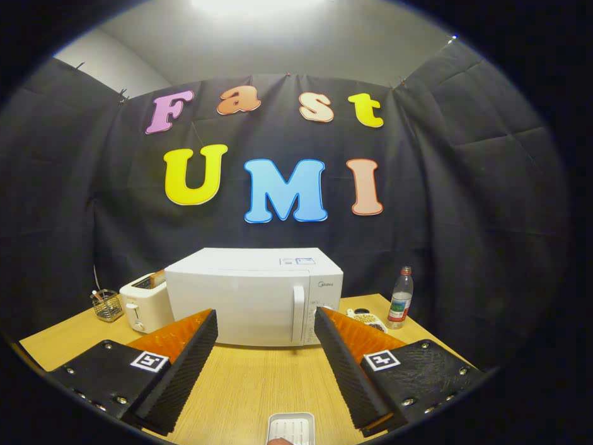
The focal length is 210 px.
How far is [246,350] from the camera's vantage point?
0.40 metres

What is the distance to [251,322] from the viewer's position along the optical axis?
398 mm

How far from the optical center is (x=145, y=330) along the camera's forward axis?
0.38m

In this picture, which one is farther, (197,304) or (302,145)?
(302,145)

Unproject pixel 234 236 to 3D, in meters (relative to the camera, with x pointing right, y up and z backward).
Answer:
(-0.262, -0.065, -0.841)

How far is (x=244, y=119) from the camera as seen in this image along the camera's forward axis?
86.1 centimetres

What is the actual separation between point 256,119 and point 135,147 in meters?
0.66

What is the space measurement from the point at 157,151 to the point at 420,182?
128.9 cm

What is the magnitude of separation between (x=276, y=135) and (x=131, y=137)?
80.1 cm

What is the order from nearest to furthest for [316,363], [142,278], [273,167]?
[316,363] → [142,278] → [273,167]

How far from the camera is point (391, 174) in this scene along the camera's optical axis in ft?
2.95

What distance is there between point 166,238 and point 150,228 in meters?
0.10

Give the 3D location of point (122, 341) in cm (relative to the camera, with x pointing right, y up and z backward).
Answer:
(-46.3, -37.7, -31.3)

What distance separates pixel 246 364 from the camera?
1.133 ft

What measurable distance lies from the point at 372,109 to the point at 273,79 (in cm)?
57.3

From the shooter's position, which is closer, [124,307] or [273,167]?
[124,307]

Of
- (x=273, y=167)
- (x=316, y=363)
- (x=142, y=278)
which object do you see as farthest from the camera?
(x=273, y=167)

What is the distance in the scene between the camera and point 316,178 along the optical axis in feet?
2.88

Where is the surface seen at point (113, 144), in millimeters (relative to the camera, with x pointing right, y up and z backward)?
(-992, 526, -722)

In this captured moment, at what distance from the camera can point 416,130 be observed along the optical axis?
2.764 ft

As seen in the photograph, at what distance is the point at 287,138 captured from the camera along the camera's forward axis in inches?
34.36

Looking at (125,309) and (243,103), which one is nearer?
(125,309)

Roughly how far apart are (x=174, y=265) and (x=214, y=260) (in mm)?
106
